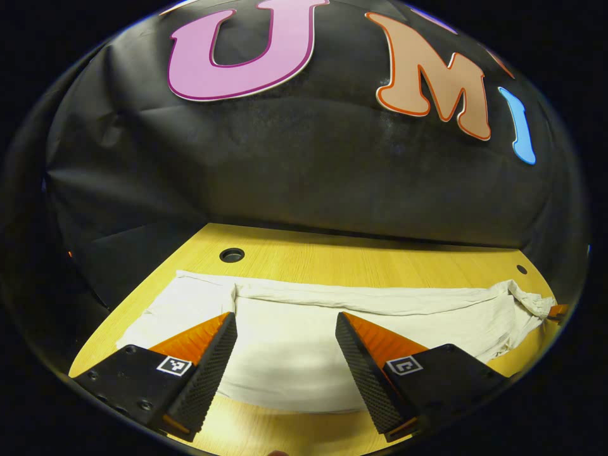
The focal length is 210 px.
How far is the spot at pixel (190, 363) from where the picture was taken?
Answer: Its depth is about 5.9 centimeters.
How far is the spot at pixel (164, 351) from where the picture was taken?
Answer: Its depth is about 6.6 centimeters.
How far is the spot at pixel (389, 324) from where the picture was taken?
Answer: Its depth is about 23.1 centimeters.
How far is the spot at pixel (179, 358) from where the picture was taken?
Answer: Its depth is about 6.4 centimeters.
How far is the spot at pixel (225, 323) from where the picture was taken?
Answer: Its depth is about 11.3 centimeters.
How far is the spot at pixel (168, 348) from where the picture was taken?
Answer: Its depth is about 7.0 centimeters.
